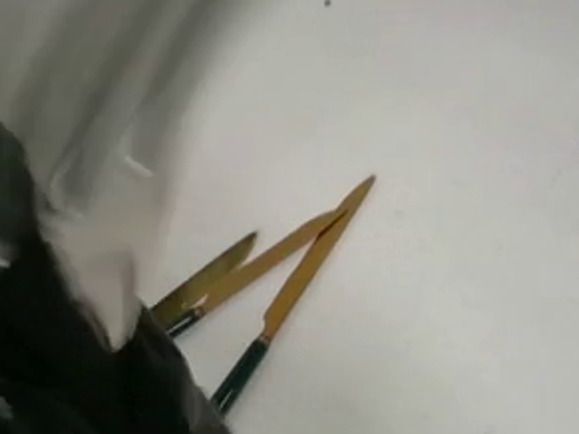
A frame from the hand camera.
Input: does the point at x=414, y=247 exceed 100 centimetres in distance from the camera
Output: nope
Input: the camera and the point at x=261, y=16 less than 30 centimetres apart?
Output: nope
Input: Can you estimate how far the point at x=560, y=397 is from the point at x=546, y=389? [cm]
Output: 0.7 centimetres
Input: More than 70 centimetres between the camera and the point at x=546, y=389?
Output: nope
